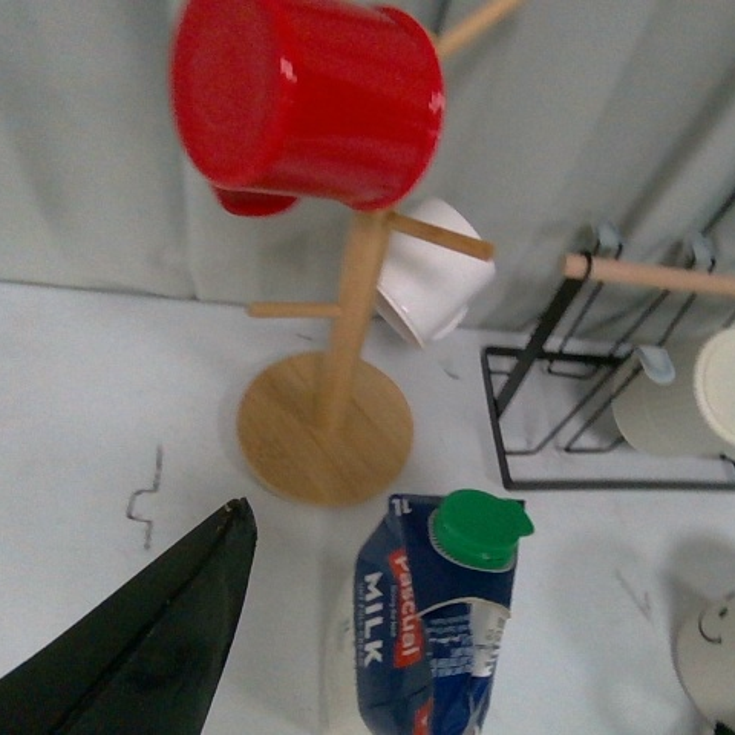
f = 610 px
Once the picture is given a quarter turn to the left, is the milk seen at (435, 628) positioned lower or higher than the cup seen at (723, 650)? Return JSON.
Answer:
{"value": "lower"}
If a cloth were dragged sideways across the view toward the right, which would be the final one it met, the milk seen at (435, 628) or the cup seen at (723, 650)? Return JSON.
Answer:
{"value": "the cup"}
